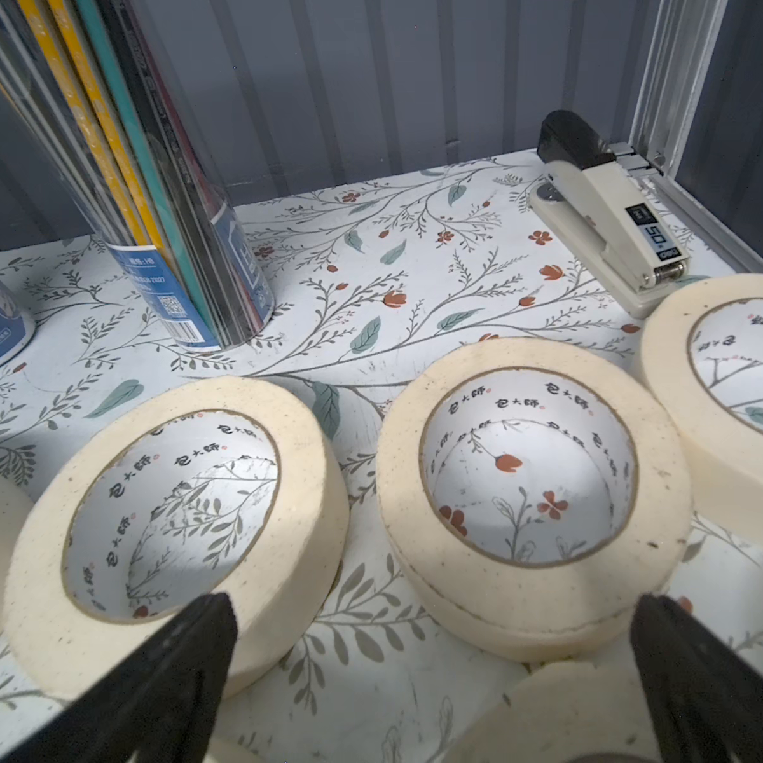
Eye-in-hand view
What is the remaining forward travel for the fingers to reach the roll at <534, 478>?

9.3 centimetres

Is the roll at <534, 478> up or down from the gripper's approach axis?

Down

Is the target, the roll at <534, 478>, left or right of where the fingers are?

Right

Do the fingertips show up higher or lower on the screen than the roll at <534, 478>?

Lower

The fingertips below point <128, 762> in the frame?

No

